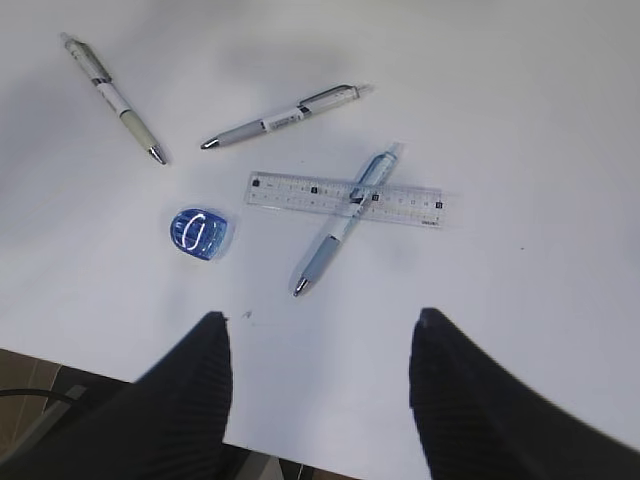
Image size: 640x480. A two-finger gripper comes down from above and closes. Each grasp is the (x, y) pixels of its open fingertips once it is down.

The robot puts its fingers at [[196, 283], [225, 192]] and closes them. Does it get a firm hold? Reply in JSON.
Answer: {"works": true}

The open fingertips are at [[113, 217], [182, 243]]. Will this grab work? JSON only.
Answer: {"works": false, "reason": "finger_hits_object"}

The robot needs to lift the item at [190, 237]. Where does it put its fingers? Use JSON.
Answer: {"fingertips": [[165, 220], [235, 246]]}

